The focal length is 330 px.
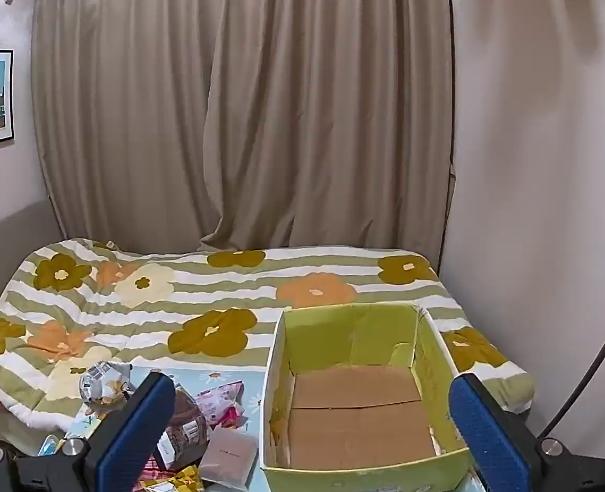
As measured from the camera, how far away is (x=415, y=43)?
1252 millimetres

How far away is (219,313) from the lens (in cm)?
107.5

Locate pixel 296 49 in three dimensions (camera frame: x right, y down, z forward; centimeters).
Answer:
(-3.2, -91.1, 131.3)

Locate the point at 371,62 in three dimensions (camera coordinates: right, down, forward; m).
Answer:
(0.307, -0.862, 1.329)

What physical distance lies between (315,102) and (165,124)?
724 mm

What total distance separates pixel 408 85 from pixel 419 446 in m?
1.469

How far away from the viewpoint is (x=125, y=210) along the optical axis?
1.634 m

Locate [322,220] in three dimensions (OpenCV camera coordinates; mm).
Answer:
(100, -127, 1632)

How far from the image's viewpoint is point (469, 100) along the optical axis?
3.891 feet

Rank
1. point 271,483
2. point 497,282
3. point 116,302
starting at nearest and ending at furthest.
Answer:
point 271,483, point 497,282, point 116,302

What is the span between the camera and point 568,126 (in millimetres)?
632

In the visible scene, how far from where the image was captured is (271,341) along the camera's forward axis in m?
0.945

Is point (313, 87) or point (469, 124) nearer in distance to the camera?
point (469, 124)

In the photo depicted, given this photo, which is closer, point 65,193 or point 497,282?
point 497,282

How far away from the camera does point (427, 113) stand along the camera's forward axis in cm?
137.2

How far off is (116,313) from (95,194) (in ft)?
2.896

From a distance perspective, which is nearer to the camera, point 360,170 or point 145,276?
point 145,276

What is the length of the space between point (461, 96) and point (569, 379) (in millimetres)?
1225

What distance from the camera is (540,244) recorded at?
79.3cm

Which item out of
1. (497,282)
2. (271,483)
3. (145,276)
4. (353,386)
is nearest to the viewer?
(271,483)

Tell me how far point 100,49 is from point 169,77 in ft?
1.643

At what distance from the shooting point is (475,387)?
0.093 metres

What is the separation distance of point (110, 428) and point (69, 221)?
2000 mm
